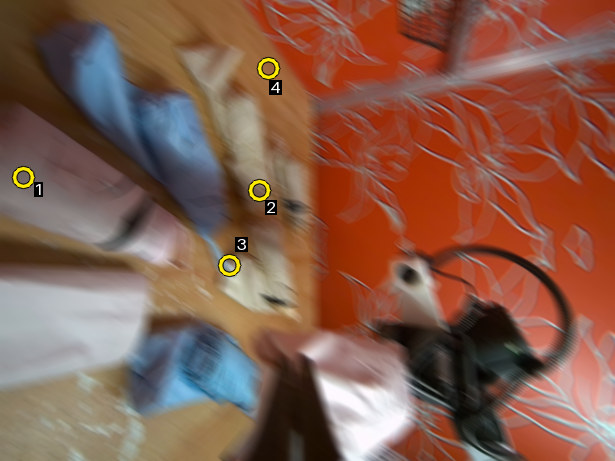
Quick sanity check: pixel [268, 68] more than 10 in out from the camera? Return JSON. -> {"value": true}
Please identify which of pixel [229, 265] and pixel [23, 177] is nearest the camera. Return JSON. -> {"value": "pixel [23, 177]"}
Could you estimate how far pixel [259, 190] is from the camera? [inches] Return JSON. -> {"value_in": 16.5}
